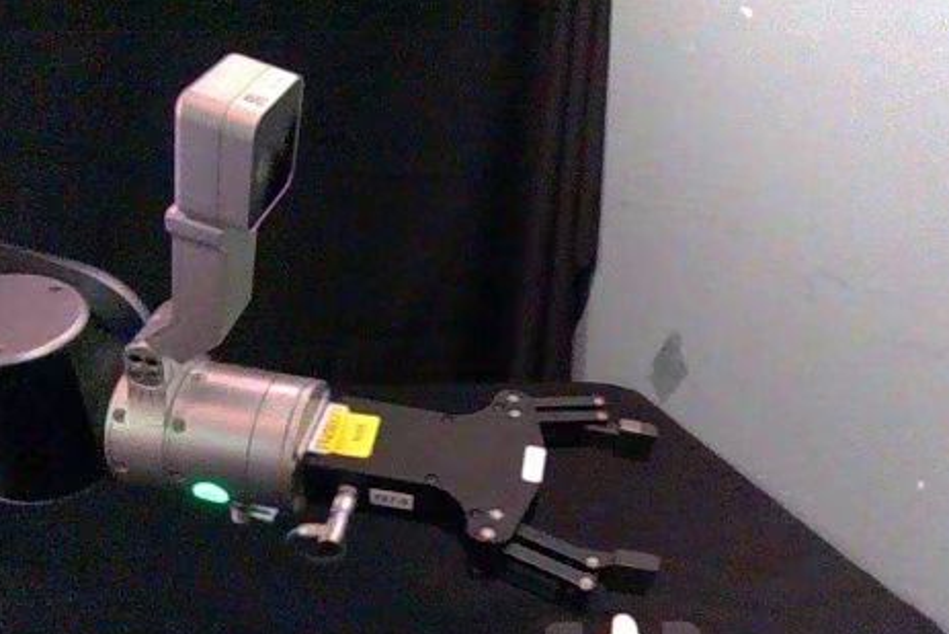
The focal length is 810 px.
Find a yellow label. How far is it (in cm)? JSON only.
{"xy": [349, 433], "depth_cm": 33.6}
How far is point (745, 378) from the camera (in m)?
0.693
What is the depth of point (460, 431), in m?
0.348
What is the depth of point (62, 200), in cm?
73.6
